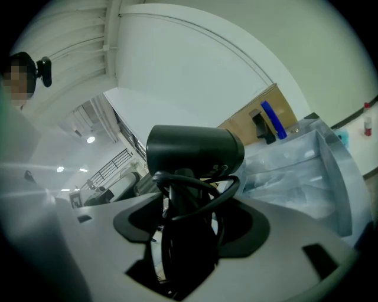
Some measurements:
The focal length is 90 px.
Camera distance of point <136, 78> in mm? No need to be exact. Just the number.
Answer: 758
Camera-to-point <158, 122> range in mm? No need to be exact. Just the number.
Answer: 1035
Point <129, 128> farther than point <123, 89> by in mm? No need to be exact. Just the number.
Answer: 981
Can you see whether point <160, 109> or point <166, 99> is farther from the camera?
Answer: point <160, 109>
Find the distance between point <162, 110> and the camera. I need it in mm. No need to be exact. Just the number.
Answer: 850
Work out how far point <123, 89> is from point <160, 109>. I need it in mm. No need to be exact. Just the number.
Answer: 939
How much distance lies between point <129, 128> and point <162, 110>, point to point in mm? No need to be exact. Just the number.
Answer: 1758
